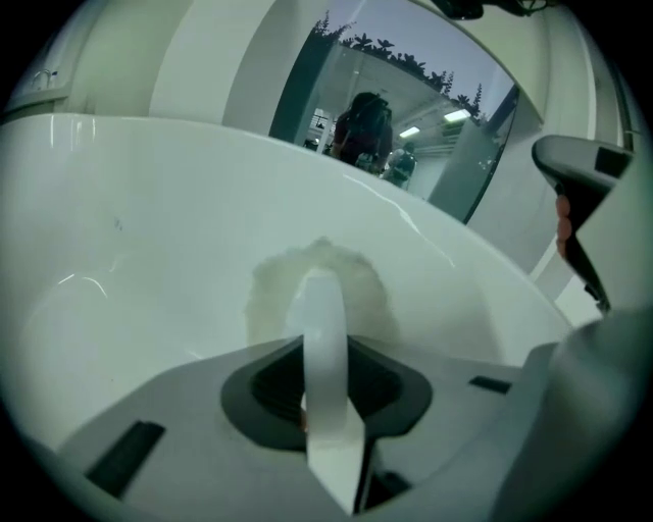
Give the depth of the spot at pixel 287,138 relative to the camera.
51.7 cm
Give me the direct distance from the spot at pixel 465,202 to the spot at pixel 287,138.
83.4 cm
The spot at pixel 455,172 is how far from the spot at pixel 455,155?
12.4 cm
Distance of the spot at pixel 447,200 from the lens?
66.4 cm
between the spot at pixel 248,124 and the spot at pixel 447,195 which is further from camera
The spot at pixel 447,195
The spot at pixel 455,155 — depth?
61.8 cm
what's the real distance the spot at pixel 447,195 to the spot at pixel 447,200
3.3 cm
